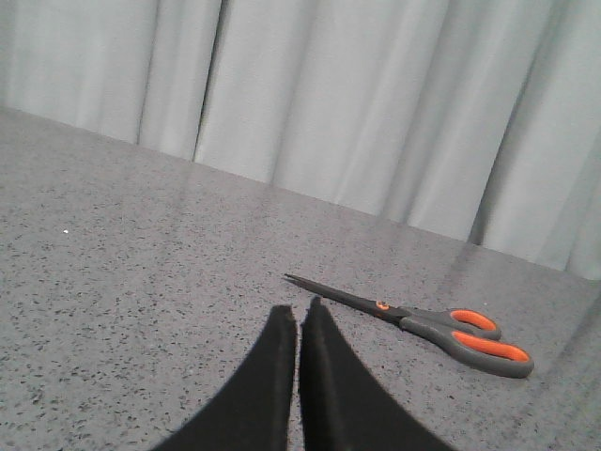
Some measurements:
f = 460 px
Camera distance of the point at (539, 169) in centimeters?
62.4 centimeters
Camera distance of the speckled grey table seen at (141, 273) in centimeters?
31.8 centimeters
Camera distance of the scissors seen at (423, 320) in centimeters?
36.4 centimeters
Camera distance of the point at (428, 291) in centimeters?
45.2 centimeters
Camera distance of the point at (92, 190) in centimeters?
42.1 centimeters
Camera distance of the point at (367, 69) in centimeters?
58.5 centimeters
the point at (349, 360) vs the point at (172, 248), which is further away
the point at (172, 248)
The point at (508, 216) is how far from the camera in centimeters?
64.8 centimeters
